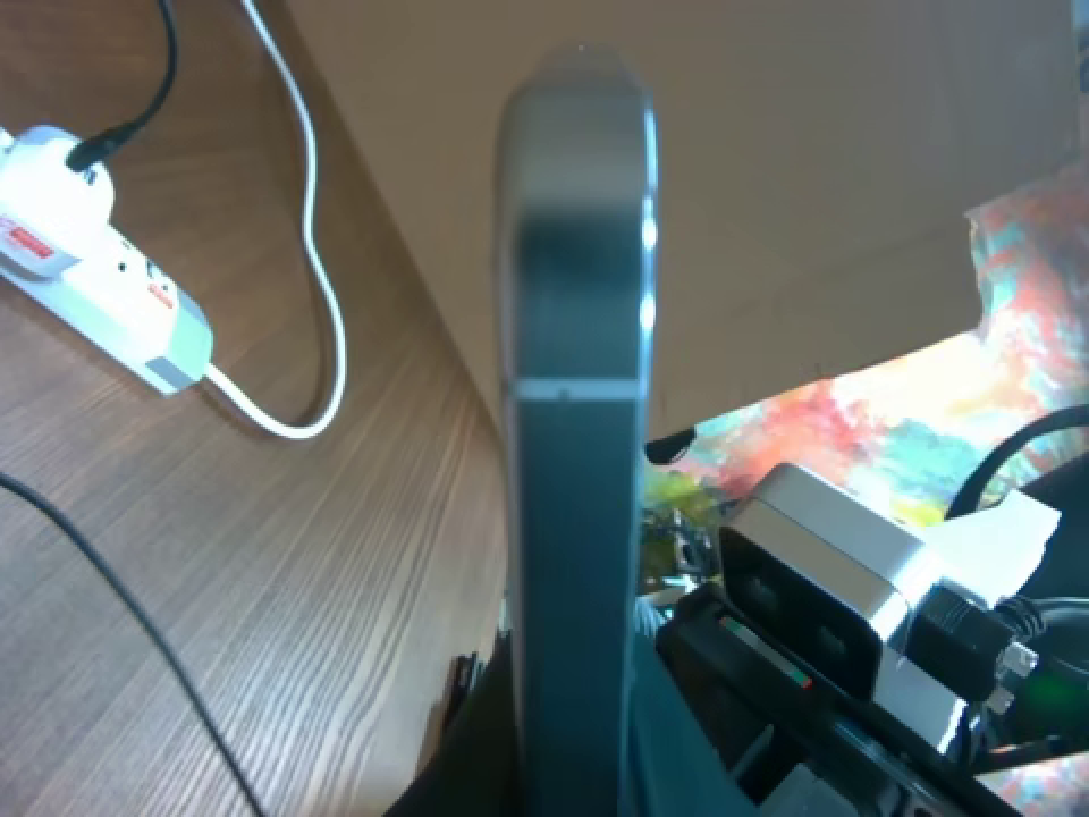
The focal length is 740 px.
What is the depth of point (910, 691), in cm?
16.0
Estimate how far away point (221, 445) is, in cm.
46.9
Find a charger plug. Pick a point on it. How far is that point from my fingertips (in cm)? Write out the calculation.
Where the fingertips would meet: pixel (574, 671), depth ~ 9.5 cm
Charger plug: pixel (39, 205), depth ~ 32.5 cm
Ahead = object depth - fingertip depth = 32.5 - 9.5 = 23.0 cm
Right of the fingertips ~ -24.1 cm
Down from the fingertips ~ -12.6 cm
Distance = sqrt(ahead**2 + right**2 + down**2) = sqrt(23.0**2 + (-24.1)**2 + (-12.6)**2) = 35.6 cm
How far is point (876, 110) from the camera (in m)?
0.819
